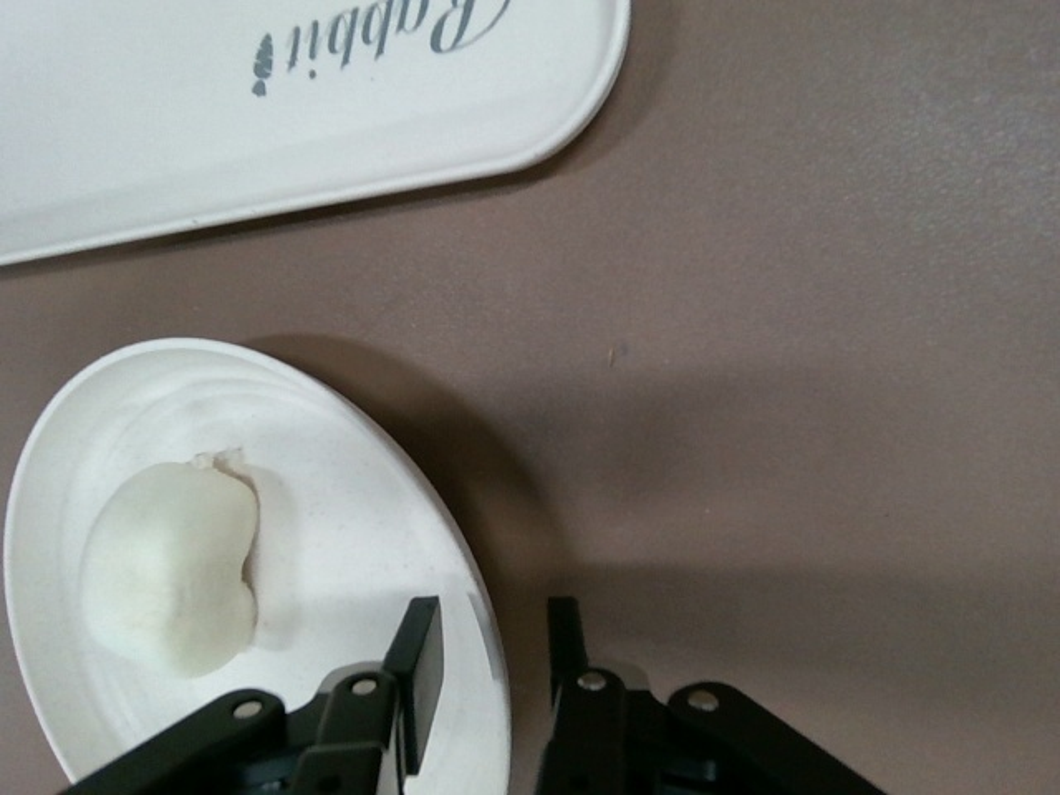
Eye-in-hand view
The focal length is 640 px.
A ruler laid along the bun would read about 6.2 cm.
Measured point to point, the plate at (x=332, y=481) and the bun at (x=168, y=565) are 5.1 cm apart.
